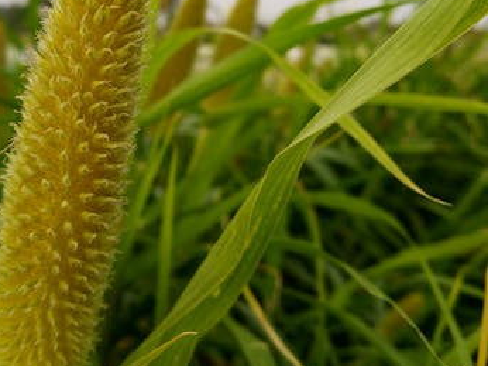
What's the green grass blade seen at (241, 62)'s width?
3.0 cm
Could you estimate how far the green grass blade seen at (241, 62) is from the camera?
65.9 cm
